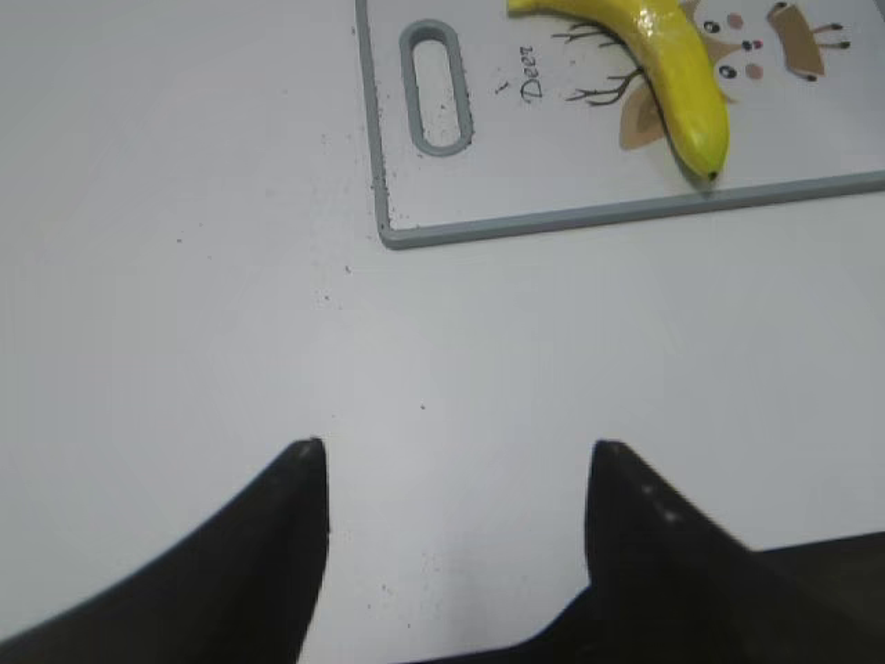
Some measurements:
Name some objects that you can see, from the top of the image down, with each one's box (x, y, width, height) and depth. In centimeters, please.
yellow banana: [507, 0, 222, 180]; 41.7 cm
white cutting board: [358, 0, 527, 248]; 43.1 cm

